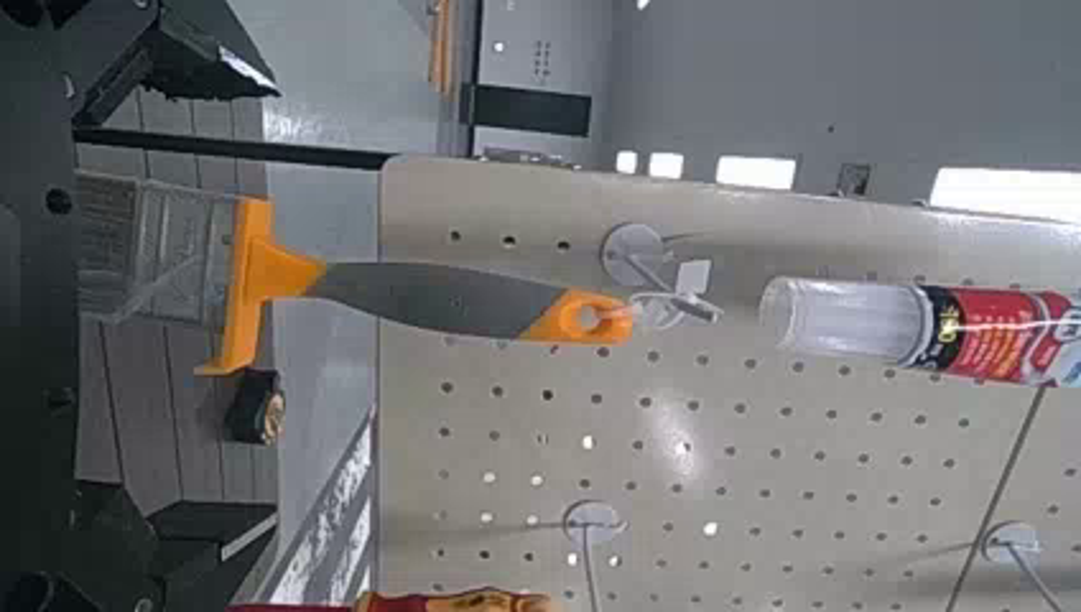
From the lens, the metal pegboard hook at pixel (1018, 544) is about 0.368m away.
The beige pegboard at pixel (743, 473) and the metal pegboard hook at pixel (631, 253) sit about 0.160m from each other.
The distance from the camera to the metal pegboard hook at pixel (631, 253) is 0.294m.
